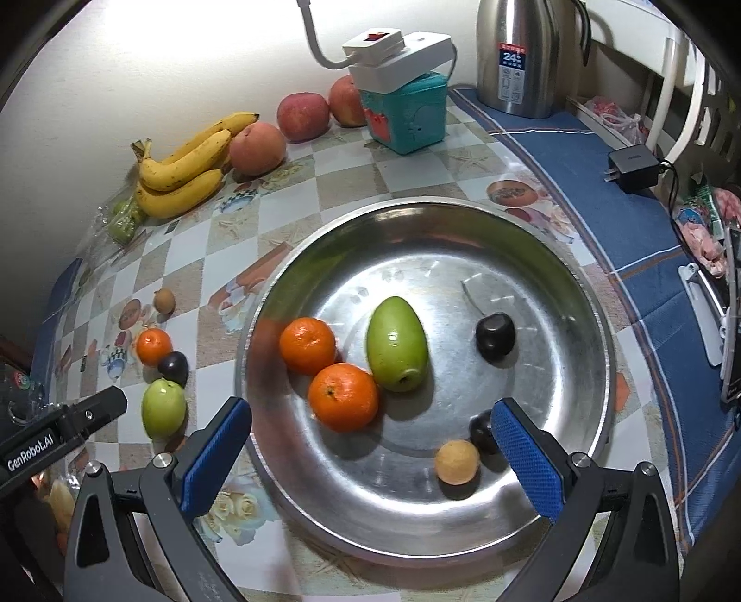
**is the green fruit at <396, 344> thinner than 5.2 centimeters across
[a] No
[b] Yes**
b

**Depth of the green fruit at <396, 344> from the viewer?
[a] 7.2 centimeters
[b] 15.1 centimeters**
b

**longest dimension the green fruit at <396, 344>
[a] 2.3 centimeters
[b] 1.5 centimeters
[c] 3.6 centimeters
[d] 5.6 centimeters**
d

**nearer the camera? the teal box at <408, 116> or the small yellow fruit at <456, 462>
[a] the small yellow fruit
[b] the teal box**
a

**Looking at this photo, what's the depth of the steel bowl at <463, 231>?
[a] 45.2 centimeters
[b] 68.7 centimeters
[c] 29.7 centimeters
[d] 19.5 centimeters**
d

